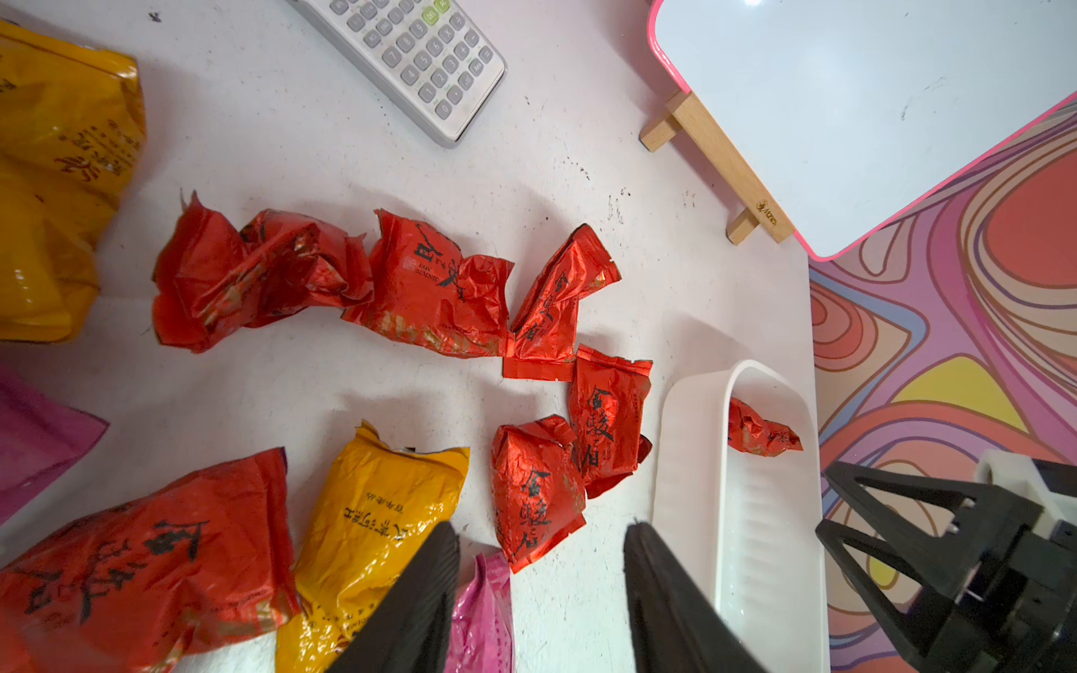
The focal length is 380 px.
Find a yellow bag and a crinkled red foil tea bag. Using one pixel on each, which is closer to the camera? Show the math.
Yellow bag: pixel (390, 494), depth ≈ 15.9 cm
Crinkled red foil tea bag: pixel (540, 501), depth ≈ 19.9 cm
Comparison: 15.9 < 19.9
Closer to the camera: yellow bag
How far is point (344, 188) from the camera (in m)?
0.197
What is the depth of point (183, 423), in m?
0.150
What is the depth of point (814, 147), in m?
0.358
